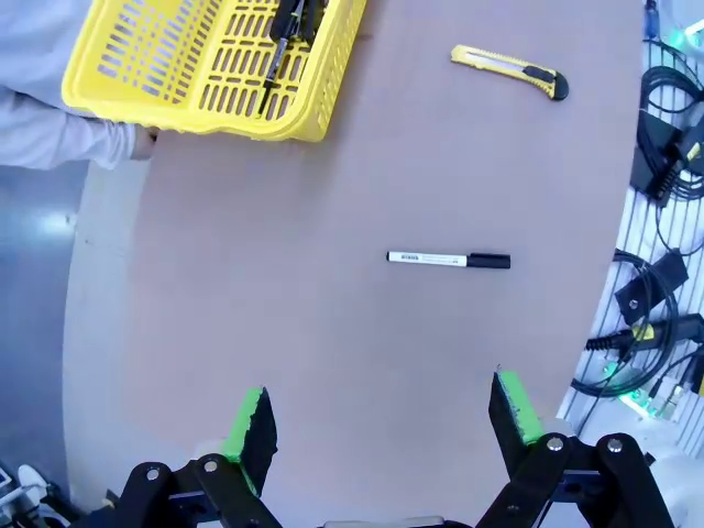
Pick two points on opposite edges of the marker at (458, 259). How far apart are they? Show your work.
True size ≈ 13.6 cm
Edges: (386, 255), (509, 262)
Size in the image = √((509 - 386)² + (262 - 255)²) = 123 px
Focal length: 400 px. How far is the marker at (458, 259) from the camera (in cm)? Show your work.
Distance = focal length × true size / size in the image = 400 × 13.6 / 123 = 44.2 cm
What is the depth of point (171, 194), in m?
0.473
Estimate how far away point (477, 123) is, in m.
0.412
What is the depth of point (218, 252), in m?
0.469
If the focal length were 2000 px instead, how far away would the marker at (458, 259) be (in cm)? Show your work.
Distance = focal length × true size / size in the image = 2000 × 13.6 / 123 = 221.1 cm
